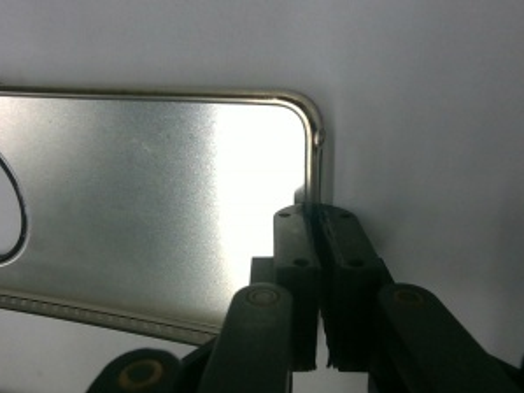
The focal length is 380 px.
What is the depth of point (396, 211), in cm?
9.9
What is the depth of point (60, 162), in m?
0.122
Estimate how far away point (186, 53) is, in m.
0.099
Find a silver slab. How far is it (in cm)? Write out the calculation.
Location: (158, 176)
Edge pixels: (110, 325), (115, 93)
Size in the image = √((115 − 110)² + (325 − 93)²) = 232 px
Actual size ≈ 7.6 cm
Distance = focal length × actual size ÷ size in the image = 380 × 7.6 ÷ 232 = 12.4 cm
